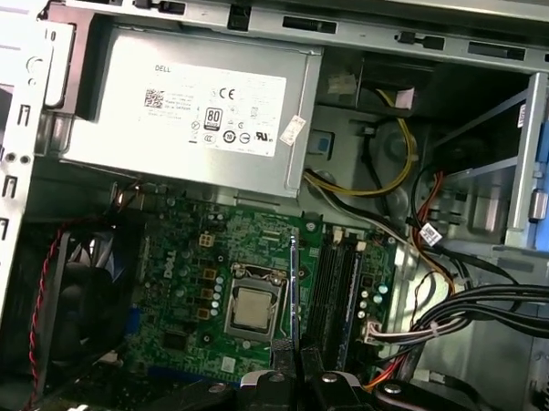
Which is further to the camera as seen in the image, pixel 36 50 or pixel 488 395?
pixel 488 395

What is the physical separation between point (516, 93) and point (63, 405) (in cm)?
37.6

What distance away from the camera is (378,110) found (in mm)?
192

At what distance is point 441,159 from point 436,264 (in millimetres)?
87

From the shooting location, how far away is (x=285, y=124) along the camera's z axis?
190 mm

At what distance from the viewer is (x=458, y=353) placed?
0.328 metres

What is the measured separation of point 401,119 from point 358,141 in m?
0.061

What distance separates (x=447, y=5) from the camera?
0.543 feet

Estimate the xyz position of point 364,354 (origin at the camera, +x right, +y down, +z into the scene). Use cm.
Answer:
(7.6, 12.6, 30.3)

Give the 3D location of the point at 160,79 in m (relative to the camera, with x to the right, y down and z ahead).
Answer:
(-0.061, -0.068, 0.196)

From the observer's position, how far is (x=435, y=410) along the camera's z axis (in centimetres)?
9.2

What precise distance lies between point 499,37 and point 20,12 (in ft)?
1.397

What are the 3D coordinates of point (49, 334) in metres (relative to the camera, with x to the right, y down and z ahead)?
(-0.121, 0.070, 0.192)

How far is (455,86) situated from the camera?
0.711ft

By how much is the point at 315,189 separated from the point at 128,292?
18.4cm

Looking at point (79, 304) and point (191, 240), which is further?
point (191, 240)

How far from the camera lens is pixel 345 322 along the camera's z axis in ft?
1.026

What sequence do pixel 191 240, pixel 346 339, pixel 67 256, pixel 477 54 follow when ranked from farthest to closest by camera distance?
pixel 191 240, pixel 346 339, pixel 67 256, pixel 477 54

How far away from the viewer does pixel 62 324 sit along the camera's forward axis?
0.212 m

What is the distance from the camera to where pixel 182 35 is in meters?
0.195

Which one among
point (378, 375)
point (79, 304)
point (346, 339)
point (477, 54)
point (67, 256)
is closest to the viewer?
point (477, 54)

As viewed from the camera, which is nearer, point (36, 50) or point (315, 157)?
point (36, 50)
